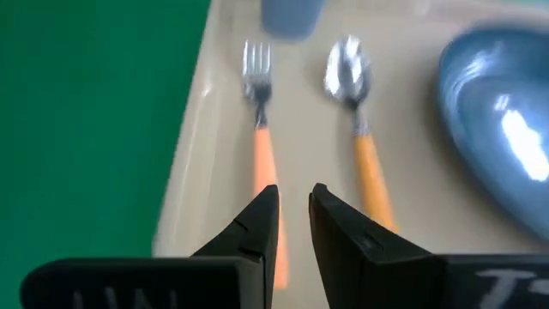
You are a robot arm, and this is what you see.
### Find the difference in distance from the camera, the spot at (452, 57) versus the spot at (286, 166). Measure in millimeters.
44

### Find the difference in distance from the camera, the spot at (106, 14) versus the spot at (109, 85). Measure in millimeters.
41

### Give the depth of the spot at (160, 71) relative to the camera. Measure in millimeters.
245

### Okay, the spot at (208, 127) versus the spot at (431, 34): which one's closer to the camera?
spot at (208, 127)

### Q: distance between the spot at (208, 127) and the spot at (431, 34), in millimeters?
267

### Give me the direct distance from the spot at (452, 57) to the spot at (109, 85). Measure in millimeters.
303

